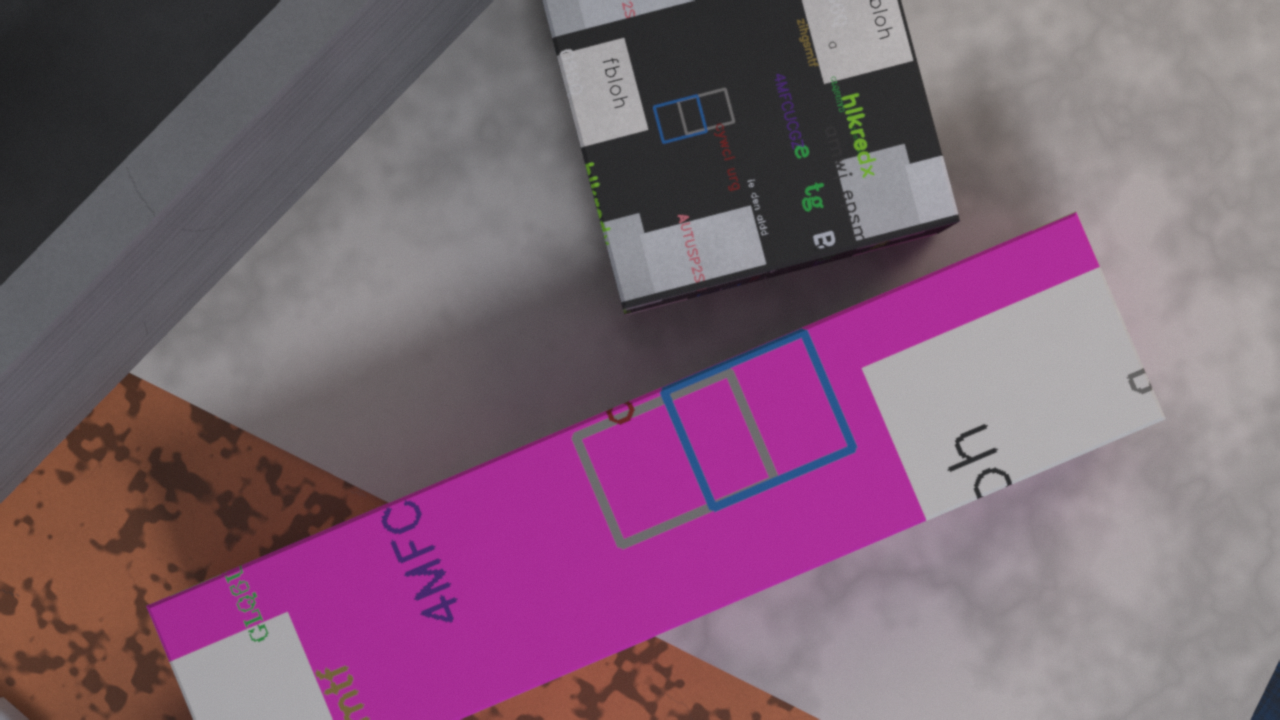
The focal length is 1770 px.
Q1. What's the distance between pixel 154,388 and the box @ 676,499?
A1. I get 124 millimeters.

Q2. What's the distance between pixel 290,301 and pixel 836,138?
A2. I get 127 millimeters.

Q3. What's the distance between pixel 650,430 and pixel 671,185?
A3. I get 52 millimeters.

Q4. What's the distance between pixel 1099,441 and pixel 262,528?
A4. I get 183 millimeters.

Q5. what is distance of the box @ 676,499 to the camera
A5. The depth is 360 millimeters.

